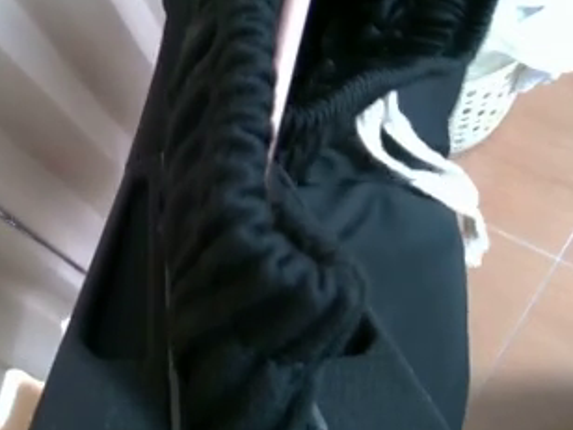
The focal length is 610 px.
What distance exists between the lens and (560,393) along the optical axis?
1200 mm

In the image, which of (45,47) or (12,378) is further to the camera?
(12,378)

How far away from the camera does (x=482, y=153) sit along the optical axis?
1.442m

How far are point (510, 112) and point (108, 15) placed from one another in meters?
0.913

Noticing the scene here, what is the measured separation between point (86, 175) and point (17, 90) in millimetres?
299

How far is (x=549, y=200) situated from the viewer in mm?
1370

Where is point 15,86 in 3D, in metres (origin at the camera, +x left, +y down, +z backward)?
(0.480, -0.231, -1.005)

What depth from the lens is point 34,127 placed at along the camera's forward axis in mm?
1081

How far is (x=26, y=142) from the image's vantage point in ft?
3.550

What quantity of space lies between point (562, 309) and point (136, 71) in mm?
959

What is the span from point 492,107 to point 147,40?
71.3 cm

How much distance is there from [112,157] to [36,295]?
35.6 cm

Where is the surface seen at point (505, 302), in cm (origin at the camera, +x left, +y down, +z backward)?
(-41.5, 17.0, -129.4)

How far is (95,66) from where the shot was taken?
1149mm

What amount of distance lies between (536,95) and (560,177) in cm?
21.0

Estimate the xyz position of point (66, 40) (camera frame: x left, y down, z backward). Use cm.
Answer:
(40.4, -32.5, -105.7)

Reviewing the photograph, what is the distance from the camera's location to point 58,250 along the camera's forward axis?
1.289 meters

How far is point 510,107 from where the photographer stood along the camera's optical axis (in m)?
1.479

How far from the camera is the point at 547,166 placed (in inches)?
55.13
